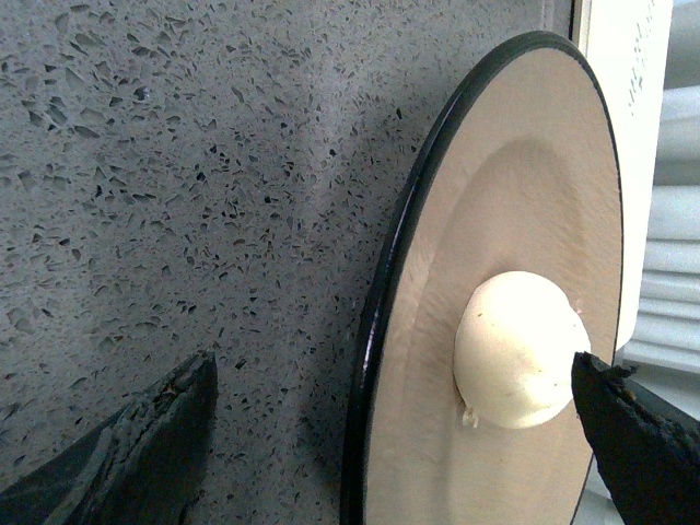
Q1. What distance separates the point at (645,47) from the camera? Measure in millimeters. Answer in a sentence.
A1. Along the camera's viewing axis, the point at (645,47) is 446 millimeters out.

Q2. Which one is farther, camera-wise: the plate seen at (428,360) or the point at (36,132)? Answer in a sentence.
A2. Between the plate seen at (428,360) and the point at (36,132), the more distant from the lens is the plate seen at (428,360).

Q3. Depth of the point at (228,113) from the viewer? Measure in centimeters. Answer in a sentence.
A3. From the viewpoint of this photo, the point at (228,113) is 11.0 centimeters away.

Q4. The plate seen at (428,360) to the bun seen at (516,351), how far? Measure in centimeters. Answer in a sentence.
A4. Taking depth into account, the plate seen at (428,360) and the bun seen at (516,351) are 2.9 centimeters apart.

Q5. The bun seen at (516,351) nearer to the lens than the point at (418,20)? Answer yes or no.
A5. yes

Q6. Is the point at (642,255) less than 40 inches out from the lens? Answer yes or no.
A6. yes

